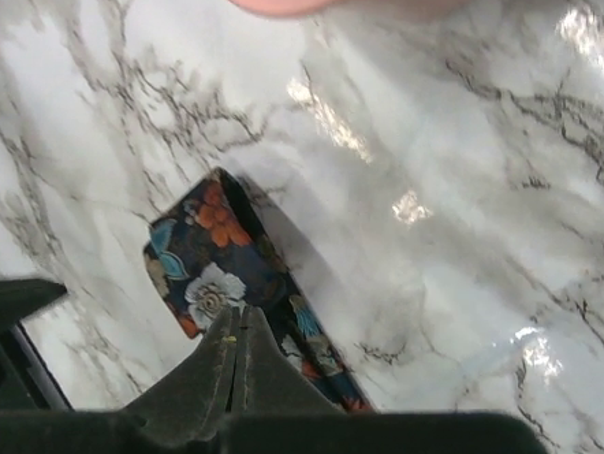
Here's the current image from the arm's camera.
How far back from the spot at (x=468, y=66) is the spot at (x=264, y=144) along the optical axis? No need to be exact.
4 cm
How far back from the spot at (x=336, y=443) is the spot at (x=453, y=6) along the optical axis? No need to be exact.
14 cm
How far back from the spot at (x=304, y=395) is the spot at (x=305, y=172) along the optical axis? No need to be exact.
13 cm
